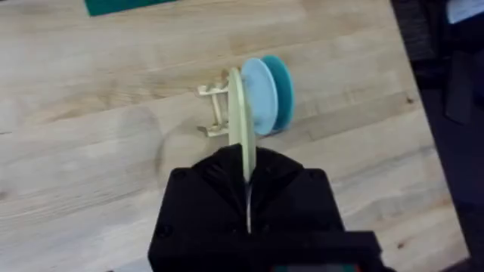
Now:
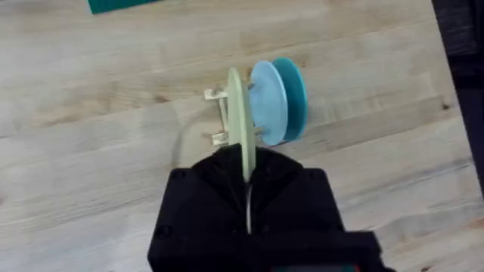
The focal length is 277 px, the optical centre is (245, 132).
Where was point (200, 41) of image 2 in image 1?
[193, 43]
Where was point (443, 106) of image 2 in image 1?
[407, 100]
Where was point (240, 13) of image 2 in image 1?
[228, 18]
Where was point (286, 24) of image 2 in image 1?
[270, 28]
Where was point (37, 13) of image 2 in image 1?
[37, 16]
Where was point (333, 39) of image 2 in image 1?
[311, 42]
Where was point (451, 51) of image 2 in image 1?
[413, 57]
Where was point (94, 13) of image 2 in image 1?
[91, 15]
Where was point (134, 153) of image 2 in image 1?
[134, 145]
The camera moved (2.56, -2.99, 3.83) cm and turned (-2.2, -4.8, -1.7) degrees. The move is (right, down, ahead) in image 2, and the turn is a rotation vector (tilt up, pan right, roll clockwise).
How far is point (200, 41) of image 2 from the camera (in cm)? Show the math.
Same point in image 1: (193, 43)
Lens distortion: small
Corrected for the turn = (193, 43) rotated by (2.2, 4.8, 1.7) degrees = (219, 31)
Shift in x = 219 - 200 = 19 px
Pixels from centre = 219 - 245 = -26 px
Depth = (focal length * move right - pixels from centre * move ahead) / shift = (277 * 2.56 - (-26) * 3.83) / 19 = (709.12 - (-99.58)) / 19 = 808.7 / 19 = 42.6 cm
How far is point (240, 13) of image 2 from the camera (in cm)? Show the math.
Same point in image 1: (228, 18)
Lens distortion: small
Corrected for the turn = (228, 18) rotated by (2.2, 4.8, 1.7) degrees = (255, 5)
Shift in x = 255 - 240 = 15 px
Pixels from centre = 255 - 245 = 10 px
Depth = (focal length * move right - pixels from centre * move ahead) / shift = (277 * 2.56 - 10 * 3.83) / 15 = (709.12 - 38.3) / 15 = 670.82 / 15 = 44.7 cm
